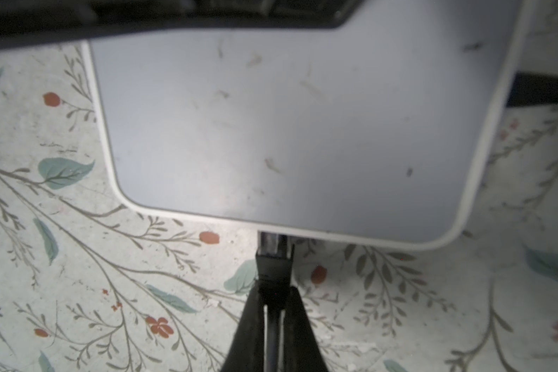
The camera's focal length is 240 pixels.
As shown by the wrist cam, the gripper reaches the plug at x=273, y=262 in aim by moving up.
